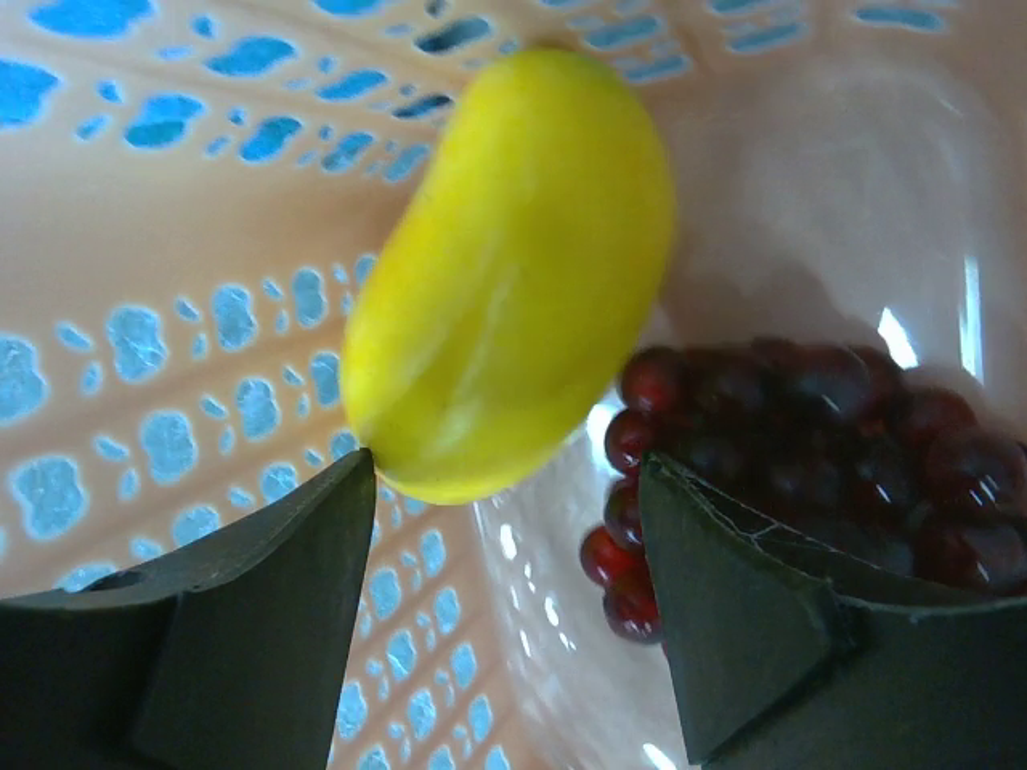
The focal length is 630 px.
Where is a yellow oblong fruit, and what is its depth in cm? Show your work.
Location: (504, 303)
Edge pixels: (407, 493), (619, 81)
Apparent size = sqrt((619 - 407)^2 + (493 - 81)^2) = 463 px
Real size: about 10.4 cm
Depth = focal length * real size / apparent size = 630 * 10.4 / 463 = 14.2 cm
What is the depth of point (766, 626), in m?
0.08
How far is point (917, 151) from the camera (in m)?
0.13
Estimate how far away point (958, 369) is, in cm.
14.4
